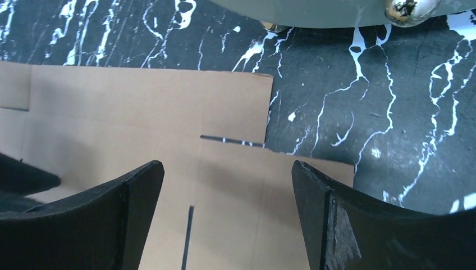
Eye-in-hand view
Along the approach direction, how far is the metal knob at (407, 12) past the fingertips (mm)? around 33 millimeters
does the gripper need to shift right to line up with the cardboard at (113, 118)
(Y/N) N
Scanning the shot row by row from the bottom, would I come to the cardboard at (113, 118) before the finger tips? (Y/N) N
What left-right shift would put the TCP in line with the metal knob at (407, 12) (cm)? 8.7 centimeters right
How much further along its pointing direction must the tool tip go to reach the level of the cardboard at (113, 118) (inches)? around 3.9 inches
